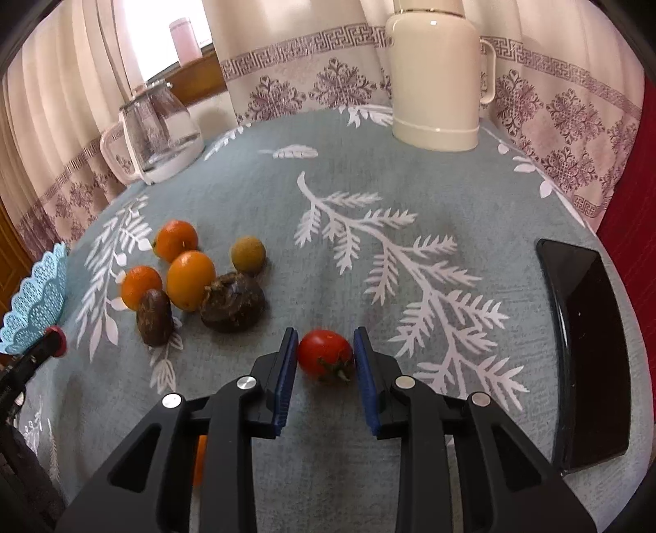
I need to know which is nearer the camera, pixel (283, 452) or pixel (304, 378).
pixel (283, 452)
Pixel (415, 220) nearer to the lens than pixel (321, 325)? Reply YES or NO.
NO
distance camera pixel (319, 392)
[millimetres]
117 millimetres
Quick one: depth of pixel (195, 119)? [millimetres]
531 millimetres
Give me the depth of pixel (160, 291). [millimetres]
149 millimetres
